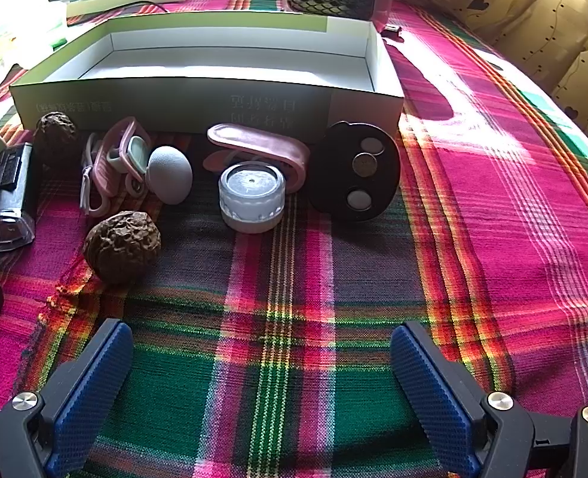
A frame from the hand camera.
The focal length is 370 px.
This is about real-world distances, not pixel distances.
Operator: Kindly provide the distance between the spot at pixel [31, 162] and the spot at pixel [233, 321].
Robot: 13.7 cm
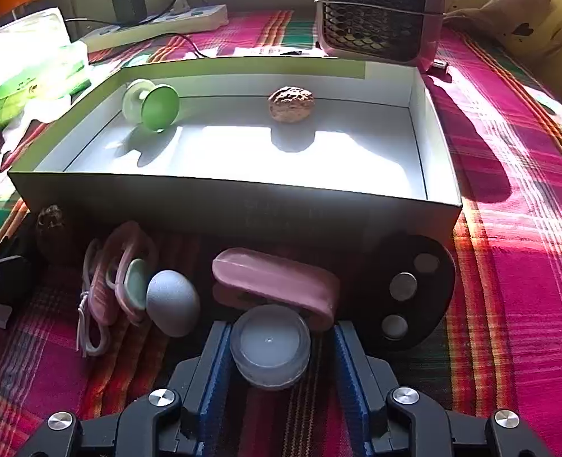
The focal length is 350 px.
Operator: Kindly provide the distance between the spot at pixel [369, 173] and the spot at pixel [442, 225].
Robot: 6.8 cm
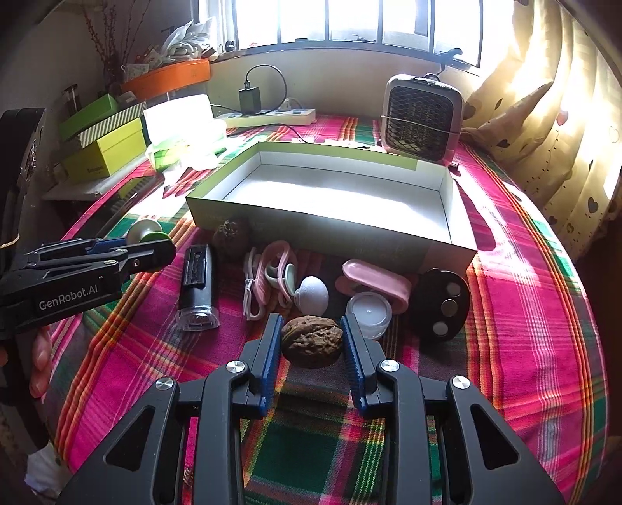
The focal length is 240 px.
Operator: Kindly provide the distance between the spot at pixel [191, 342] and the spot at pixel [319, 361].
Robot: 9.0 cm
